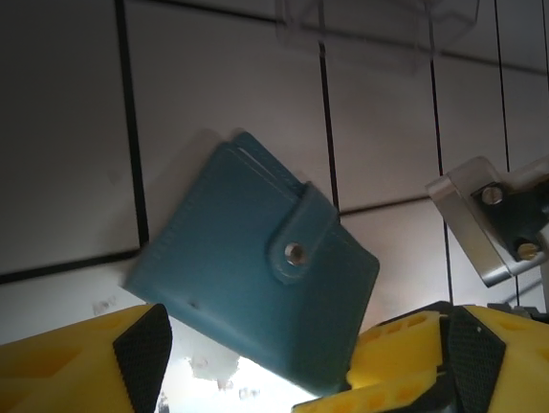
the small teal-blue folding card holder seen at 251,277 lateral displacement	0.023 meters to the left.
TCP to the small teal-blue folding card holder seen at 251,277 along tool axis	0.052 meters.
